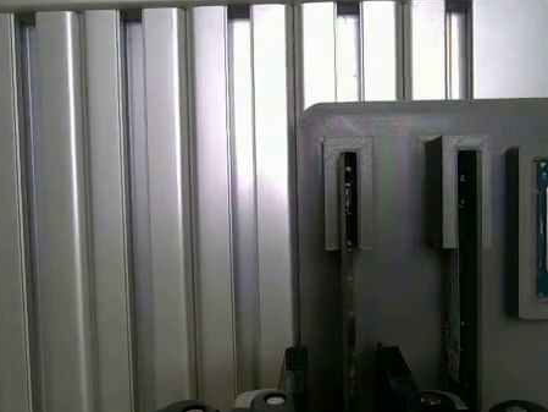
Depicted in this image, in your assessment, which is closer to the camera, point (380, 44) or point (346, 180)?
point (346, 180)

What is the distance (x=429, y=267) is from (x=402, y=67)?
0.072m

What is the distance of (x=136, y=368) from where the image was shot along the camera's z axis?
0.597 feet

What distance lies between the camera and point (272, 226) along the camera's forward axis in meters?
0.176

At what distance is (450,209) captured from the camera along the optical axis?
14.4 cm

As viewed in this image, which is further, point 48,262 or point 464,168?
point 48,262

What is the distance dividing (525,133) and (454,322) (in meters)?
0.070

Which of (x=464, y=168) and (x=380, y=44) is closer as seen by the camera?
(x=464, y=168)

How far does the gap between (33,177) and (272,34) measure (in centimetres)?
10.4

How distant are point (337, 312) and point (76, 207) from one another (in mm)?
104

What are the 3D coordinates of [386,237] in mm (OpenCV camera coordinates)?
(39, 11, 167)

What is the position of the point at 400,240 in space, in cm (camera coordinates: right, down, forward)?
(4.5, 1.2, 16.6)

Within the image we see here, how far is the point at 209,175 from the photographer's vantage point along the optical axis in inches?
7.03

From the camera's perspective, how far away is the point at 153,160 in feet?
0.591

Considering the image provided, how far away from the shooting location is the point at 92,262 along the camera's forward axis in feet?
0.599

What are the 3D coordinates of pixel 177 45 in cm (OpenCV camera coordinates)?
(-3.5, -5.8, 17.9)

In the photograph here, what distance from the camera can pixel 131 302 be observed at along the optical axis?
0.182 m

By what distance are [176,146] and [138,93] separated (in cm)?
2.5

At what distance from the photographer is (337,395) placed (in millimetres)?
169

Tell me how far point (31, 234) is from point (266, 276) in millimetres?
90

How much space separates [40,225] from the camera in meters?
0.185
